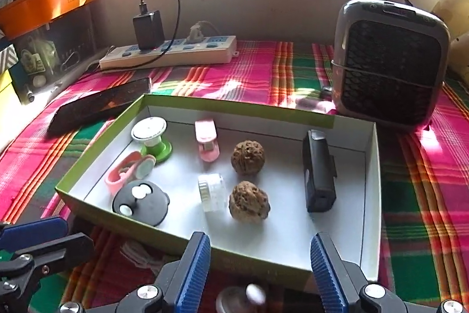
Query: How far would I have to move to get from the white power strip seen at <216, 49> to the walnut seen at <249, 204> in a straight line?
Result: 31.0 cm.
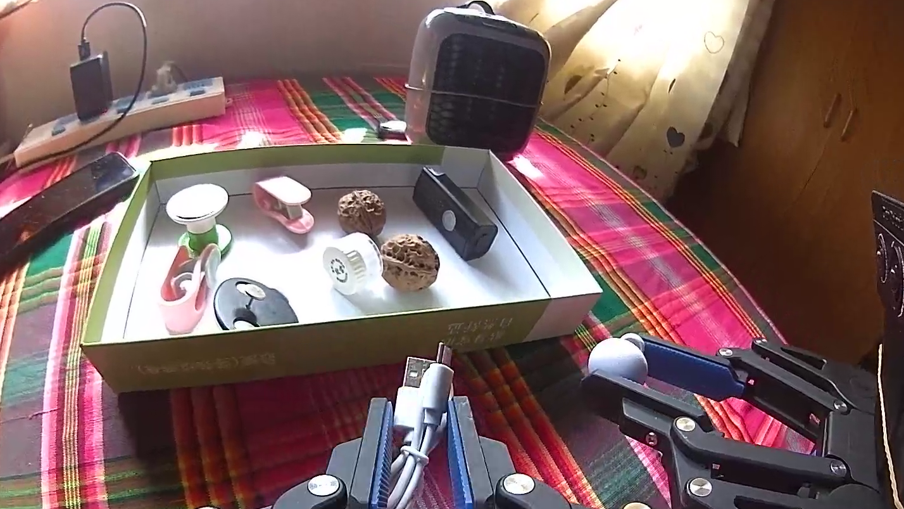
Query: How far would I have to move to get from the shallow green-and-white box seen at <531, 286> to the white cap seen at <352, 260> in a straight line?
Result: 11.2 cm.
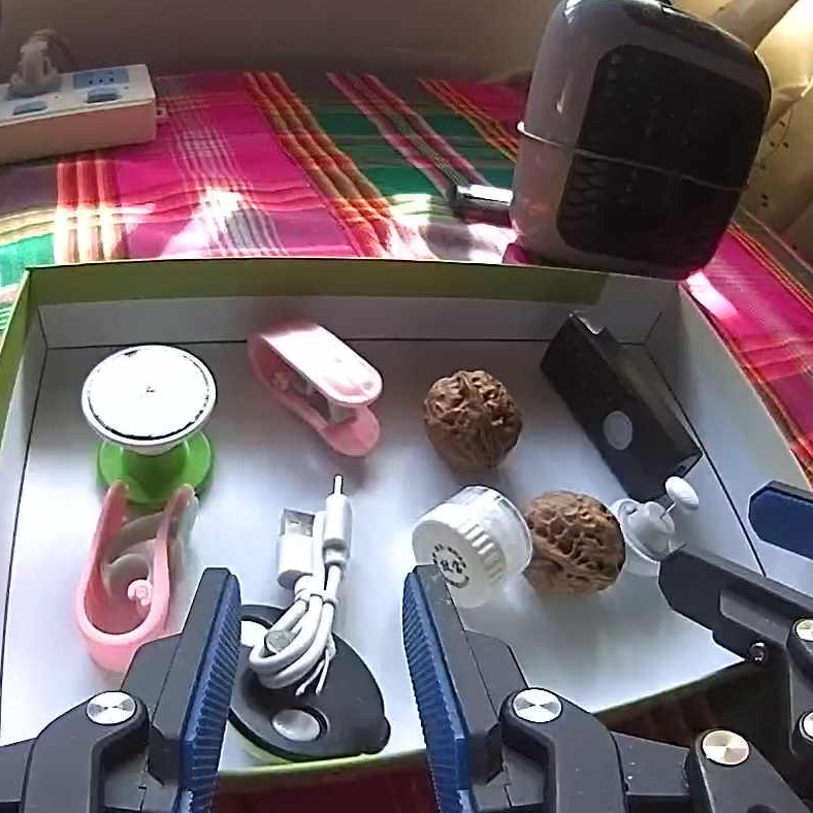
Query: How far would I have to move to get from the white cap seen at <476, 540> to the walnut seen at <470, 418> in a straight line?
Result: 4.5 cm.
